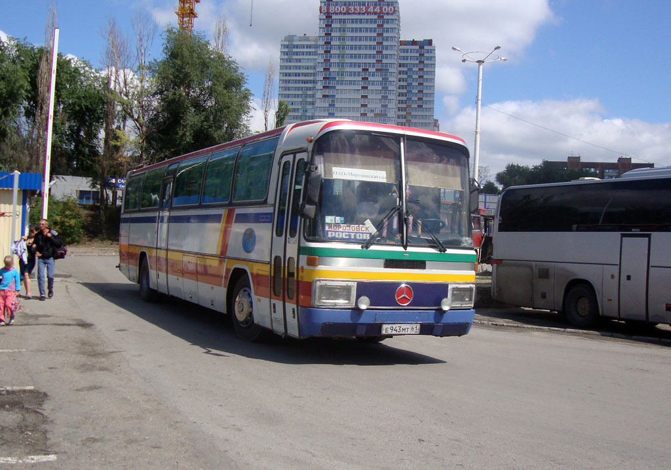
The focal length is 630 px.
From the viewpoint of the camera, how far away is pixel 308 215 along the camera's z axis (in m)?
8.00

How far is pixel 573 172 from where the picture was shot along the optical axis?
75.1 metres

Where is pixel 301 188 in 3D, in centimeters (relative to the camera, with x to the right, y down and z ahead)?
(-46, -63, 858)

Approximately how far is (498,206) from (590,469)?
13863 millimetres

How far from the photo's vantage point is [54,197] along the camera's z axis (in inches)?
1683

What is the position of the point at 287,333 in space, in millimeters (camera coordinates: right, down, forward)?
(-649, 1352, 8609)

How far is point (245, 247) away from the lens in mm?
10008

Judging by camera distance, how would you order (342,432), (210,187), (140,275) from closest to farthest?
(342,432)
(210,187)
(140,275)

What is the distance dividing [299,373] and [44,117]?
39.9 metres

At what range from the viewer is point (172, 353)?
9156mm

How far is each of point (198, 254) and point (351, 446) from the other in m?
7.50

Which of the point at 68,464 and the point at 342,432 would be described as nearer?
the point at 68,464

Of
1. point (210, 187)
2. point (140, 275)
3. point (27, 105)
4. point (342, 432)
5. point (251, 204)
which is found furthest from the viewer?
point (27, 105)

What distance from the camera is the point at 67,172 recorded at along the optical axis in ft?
160

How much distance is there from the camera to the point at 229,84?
4553cm

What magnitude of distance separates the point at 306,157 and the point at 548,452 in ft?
15.8

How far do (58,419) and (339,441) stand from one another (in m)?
2.57

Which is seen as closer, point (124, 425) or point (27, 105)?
point (124, 425)

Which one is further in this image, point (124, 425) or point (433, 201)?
point (433, 201)

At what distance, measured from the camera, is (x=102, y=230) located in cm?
4378

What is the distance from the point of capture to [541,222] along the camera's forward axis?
1670cm

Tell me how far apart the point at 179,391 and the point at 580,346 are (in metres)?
8.72

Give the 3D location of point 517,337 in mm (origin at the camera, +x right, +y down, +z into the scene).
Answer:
(3949, 2212, 13633)
